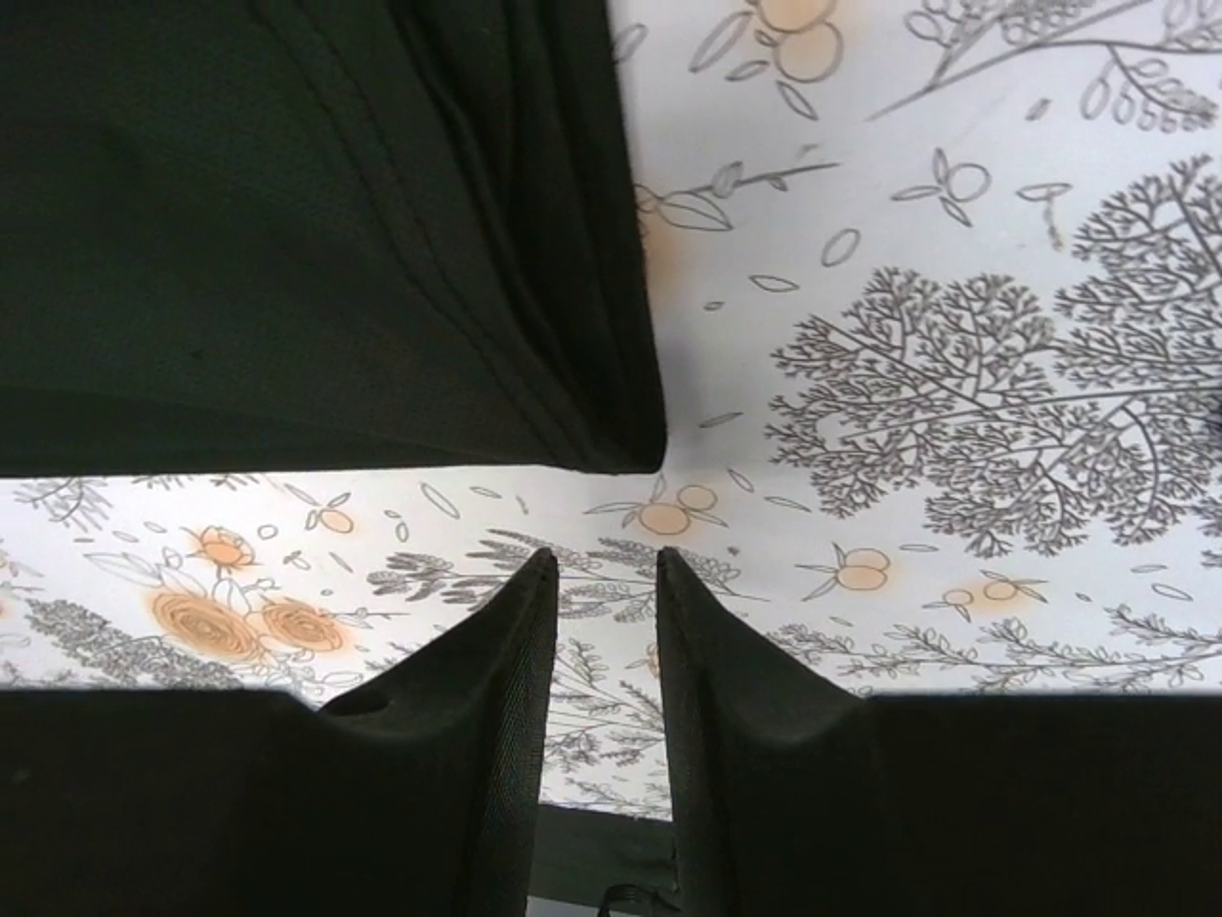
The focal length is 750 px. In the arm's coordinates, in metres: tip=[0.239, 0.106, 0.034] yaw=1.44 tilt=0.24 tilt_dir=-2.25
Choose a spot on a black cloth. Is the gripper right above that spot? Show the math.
Black cloth: pixel (316, 234)
Where the gripper would land: (629, 478)
Gap right in the image ≈ -0.048 m
Gap up in the image ≈ 0.061 m
Image right, in the arm's axes = (cos(yaw), sin(yaw)) = (cos(1.44), sin(1.44)) = (0.130, 0.991)
Image up, in the arm's axes = (-sin(yaw), cos(yaw)) = (-0.991, 0.130)
Move = gap right × image right + gap up × image up = -0.048 × (0.130, 0.991) + 0.061 × (-0.991, 0.130) = (-0.067, -0.040) m
New position = tip + move = (0.239, 0.106) + (-0.067, -0.040) = (0.172, 0.066) m
Distance to move = √((-0.067)² + (-0.040)²) = 0.078 m
Lined up (within 0.02 m)? 0.078 ≥ 0.02, so no
